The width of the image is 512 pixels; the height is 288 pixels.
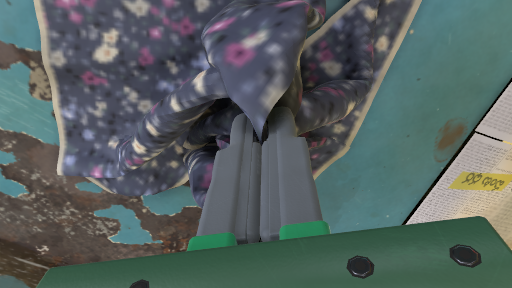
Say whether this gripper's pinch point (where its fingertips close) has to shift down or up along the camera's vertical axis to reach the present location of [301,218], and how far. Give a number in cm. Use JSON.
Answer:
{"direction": "down", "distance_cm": 2.3}

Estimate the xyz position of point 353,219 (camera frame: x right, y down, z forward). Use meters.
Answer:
(0.115, 0.089, 0.378)

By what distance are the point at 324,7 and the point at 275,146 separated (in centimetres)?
12.1

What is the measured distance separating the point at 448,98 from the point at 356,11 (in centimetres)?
13.7

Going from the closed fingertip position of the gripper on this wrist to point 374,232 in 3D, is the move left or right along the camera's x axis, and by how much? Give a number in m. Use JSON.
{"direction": "right", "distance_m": 0.018}

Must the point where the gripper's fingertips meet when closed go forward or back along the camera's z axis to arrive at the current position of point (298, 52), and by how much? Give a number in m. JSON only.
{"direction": "back", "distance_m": 0.022}

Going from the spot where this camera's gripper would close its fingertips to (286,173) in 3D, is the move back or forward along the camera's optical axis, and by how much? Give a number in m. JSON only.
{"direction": "back", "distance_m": 0.052}

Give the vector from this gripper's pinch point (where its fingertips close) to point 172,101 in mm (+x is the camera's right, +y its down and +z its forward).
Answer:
(-51, -20, 24)

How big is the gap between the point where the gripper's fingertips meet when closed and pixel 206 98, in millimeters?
36

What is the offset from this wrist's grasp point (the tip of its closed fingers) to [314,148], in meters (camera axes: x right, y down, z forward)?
(0.053, 0.008, 0.164)

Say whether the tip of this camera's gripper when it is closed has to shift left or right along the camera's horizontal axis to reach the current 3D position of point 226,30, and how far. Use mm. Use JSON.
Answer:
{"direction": "left", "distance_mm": 19}

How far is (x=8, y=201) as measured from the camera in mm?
324

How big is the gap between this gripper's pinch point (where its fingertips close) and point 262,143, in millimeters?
27

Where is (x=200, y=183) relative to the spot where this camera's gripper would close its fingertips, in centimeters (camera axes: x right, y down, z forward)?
(-4.0, 2.9, 4.7)

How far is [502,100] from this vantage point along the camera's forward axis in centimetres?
30.4

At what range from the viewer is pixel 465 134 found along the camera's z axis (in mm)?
327

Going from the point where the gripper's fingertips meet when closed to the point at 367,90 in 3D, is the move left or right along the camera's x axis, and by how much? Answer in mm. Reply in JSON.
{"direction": "right", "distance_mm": 78}

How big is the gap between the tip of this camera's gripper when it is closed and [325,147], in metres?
0.178

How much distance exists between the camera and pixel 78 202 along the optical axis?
332 mm

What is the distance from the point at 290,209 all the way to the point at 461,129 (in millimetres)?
309
